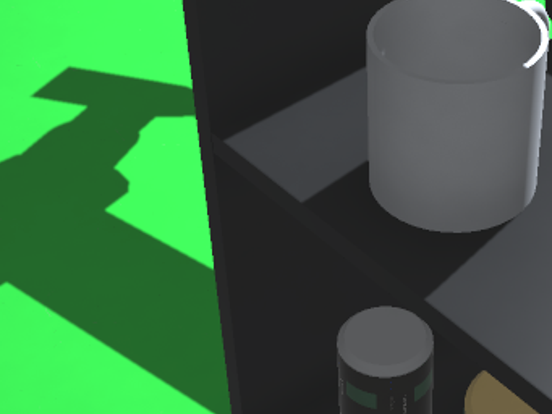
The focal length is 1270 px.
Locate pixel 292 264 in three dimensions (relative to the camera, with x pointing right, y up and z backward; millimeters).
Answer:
(10, -34, -755)

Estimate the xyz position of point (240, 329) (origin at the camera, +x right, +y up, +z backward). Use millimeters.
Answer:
(-21, -72, -756)

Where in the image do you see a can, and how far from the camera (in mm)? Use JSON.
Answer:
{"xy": [386, 411], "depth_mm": 694}

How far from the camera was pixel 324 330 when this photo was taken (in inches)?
31.83

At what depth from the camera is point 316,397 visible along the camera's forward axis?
0.840 meters

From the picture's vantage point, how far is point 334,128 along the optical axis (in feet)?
2.156

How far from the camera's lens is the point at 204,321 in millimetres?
922

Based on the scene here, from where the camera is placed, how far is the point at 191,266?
969mm

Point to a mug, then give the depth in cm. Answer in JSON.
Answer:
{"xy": [455, 128], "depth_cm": 55.0}

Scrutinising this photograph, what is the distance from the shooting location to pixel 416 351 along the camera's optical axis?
683 millimetres

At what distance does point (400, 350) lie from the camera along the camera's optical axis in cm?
68.5

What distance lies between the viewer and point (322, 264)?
0.774 m
